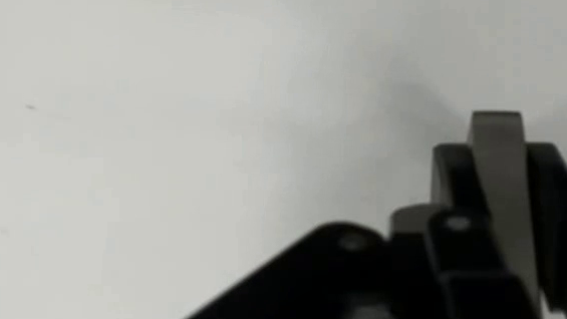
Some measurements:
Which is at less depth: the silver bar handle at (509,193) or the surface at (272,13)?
silver bar handle at (509,193)
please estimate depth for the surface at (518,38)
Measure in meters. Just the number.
0.204
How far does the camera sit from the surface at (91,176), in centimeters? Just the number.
20.6
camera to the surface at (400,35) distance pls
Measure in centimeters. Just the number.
21.0
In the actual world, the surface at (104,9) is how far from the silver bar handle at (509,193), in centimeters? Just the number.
13.8
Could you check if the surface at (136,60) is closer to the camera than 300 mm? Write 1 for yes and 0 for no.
1
